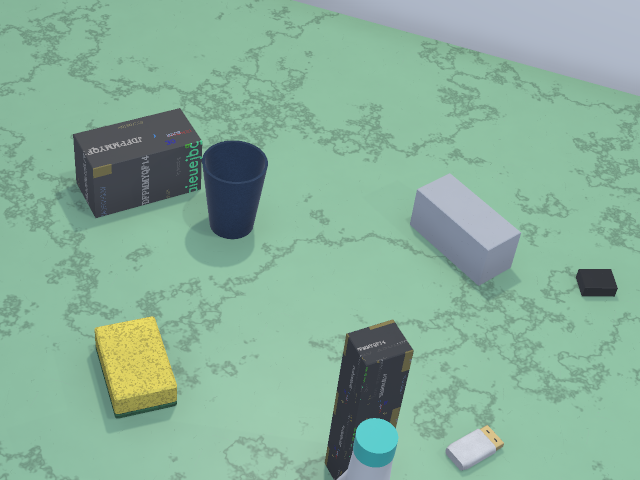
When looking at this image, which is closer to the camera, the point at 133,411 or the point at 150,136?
the point at 133,411

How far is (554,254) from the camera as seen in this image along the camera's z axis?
1.301m

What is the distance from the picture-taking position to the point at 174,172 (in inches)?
50.51

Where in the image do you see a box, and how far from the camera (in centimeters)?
(367, 387), 94.9 centimeters

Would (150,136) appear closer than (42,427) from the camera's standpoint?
No

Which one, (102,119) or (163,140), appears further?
(102,119)

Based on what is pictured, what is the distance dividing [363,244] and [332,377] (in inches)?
7.50

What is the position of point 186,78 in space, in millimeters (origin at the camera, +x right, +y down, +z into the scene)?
(-166, -201, 1463)

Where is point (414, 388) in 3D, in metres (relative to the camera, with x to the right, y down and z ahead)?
(0.092, 0.145, 1.149)

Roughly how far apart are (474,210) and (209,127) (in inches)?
13.58

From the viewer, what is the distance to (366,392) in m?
0.954

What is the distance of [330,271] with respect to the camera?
1250 mm

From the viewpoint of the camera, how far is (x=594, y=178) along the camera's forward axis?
140.0cm

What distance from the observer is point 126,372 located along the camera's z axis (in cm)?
109.1

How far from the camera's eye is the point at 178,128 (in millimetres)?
1281

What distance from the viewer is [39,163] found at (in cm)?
132.8

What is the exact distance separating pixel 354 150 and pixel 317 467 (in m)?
0.452

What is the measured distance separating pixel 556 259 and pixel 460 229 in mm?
129

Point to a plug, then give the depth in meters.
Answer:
(474, 447), 1.092 meters
